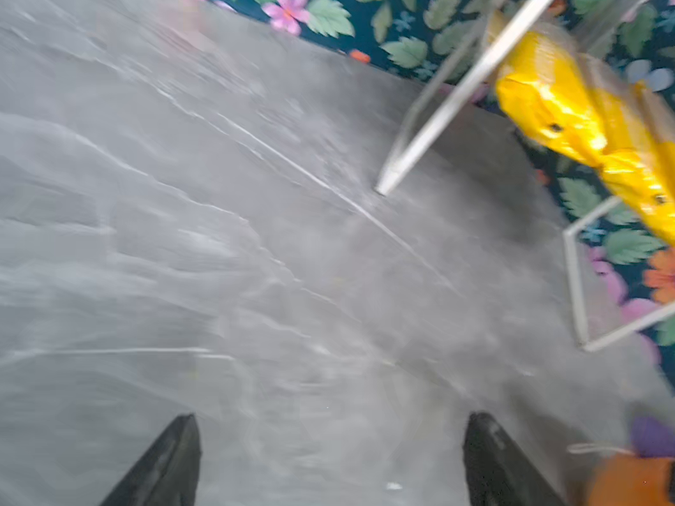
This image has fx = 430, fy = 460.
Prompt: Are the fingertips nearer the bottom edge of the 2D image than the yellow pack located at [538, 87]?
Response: yes

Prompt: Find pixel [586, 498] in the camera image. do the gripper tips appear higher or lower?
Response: higher

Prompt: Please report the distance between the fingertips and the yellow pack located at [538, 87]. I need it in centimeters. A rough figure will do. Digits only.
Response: 28

